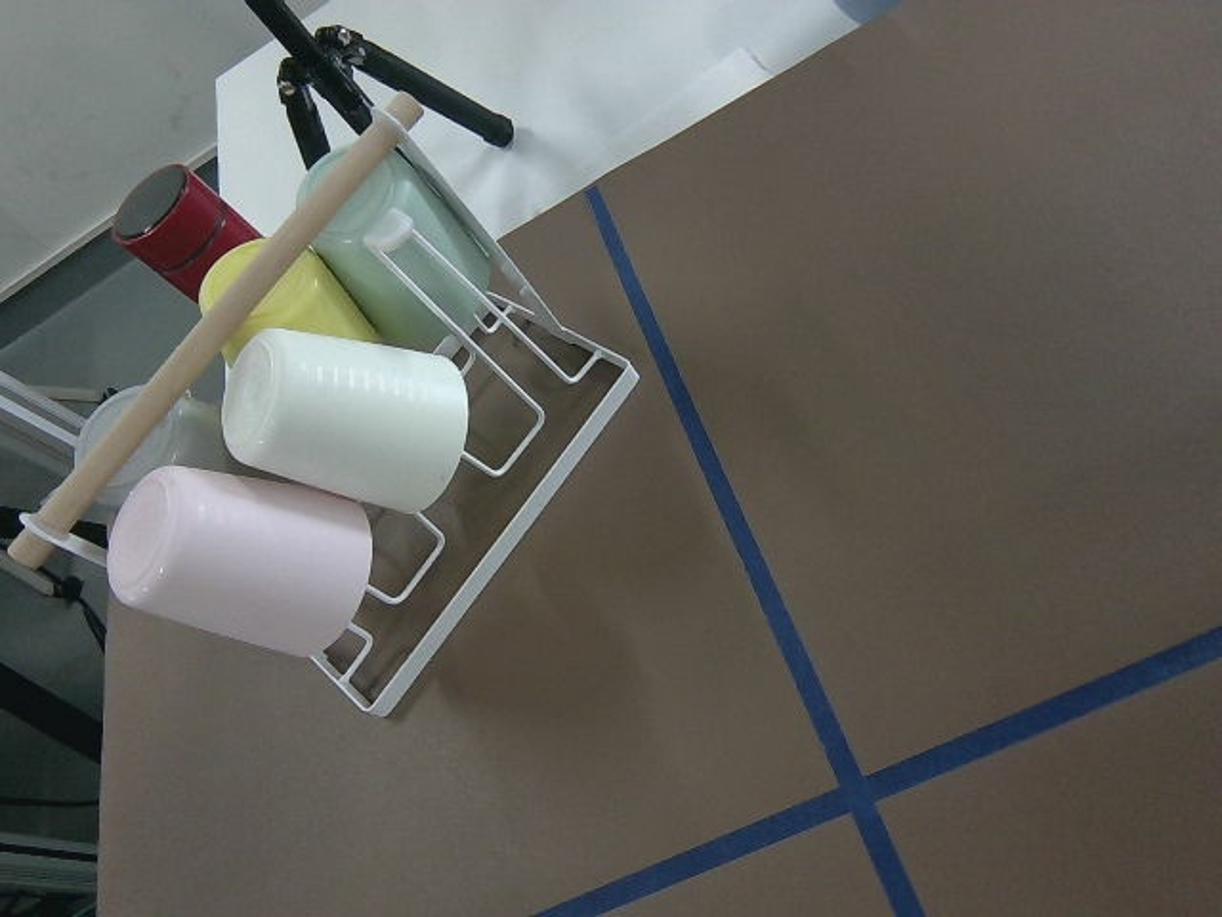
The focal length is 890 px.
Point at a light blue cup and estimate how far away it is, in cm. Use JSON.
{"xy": [392, 195], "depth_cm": 39.0}
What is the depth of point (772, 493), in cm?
42.1
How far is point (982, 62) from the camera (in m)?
0.49
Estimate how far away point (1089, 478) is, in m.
0.36
